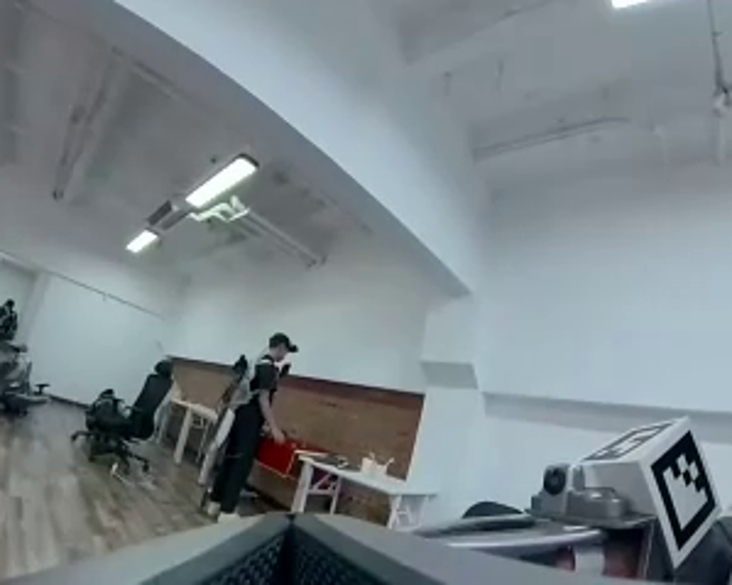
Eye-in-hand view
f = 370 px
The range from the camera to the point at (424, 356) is 104.5 in.
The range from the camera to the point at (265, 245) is 197.0 in.
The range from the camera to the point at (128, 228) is 202.2 in.
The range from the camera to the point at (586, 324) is 89.2 in.
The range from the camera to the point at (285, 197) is 150.5 in.
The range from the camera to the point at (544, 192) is 110.0 in.
